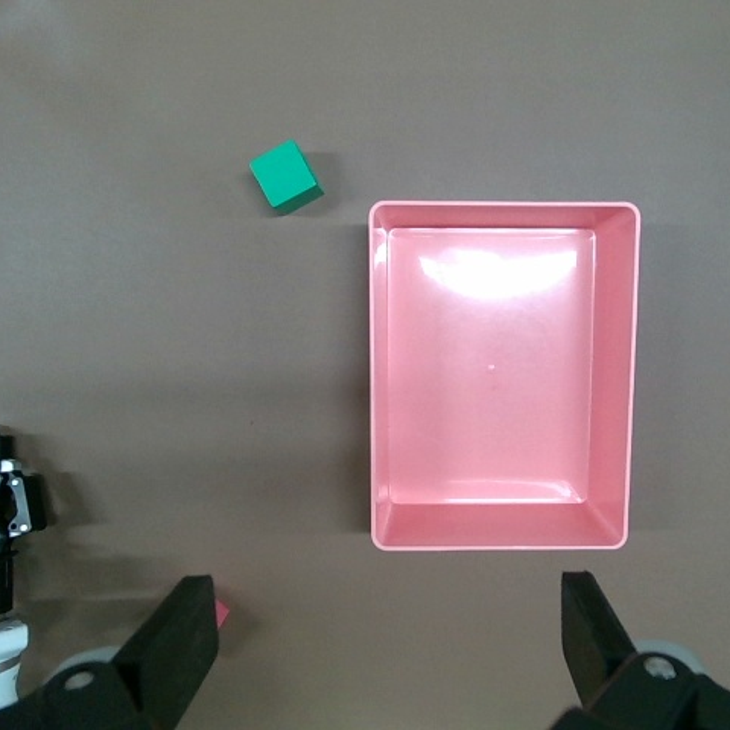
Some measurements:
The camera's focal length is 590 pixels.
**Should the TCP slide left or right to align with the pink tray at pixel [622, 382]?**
Right

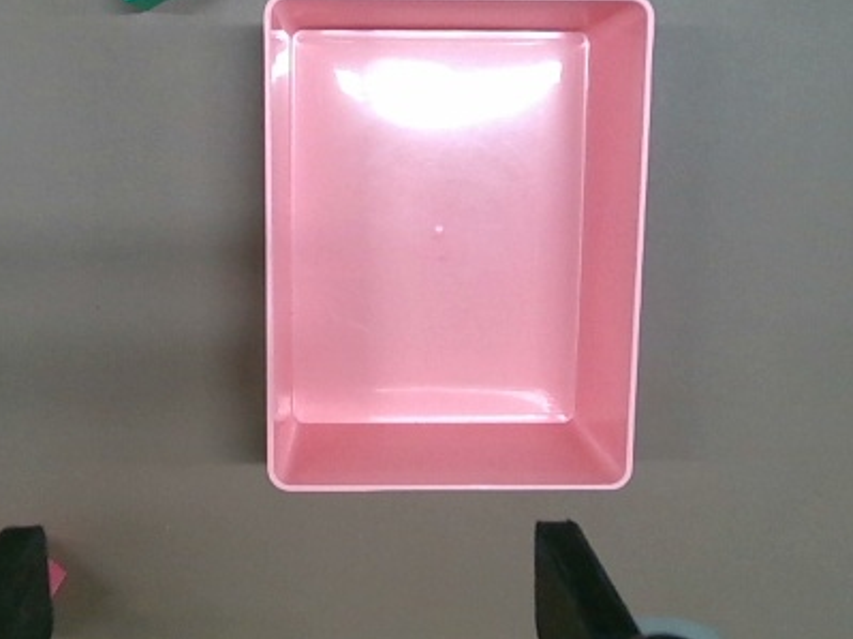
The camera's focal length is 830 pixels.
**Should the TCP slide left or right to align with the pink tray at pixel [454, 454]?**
Right

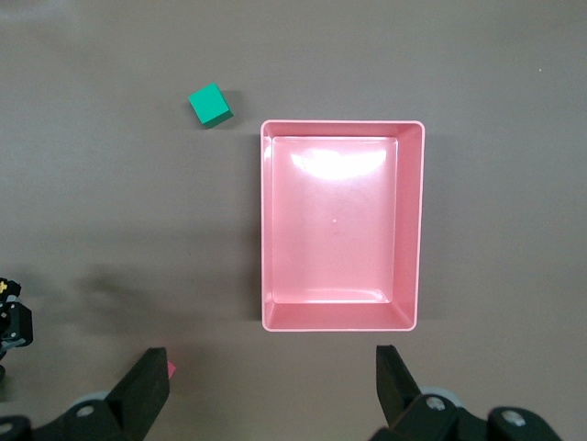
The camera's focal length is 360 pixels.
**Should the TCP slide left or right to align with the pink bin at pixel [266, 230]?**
Left

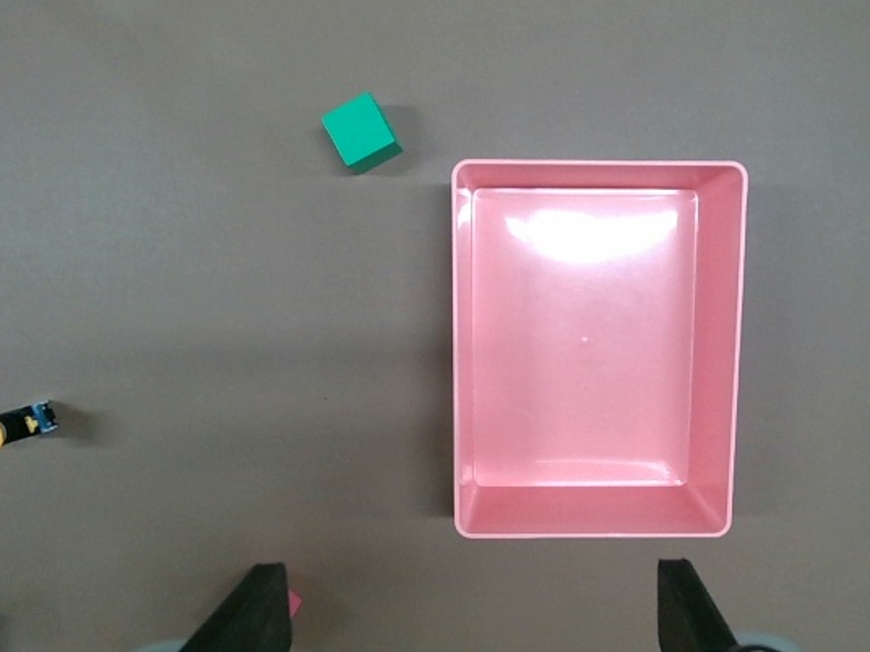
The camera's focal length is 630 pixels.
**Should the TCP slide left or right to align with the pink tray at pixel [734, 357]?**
Right

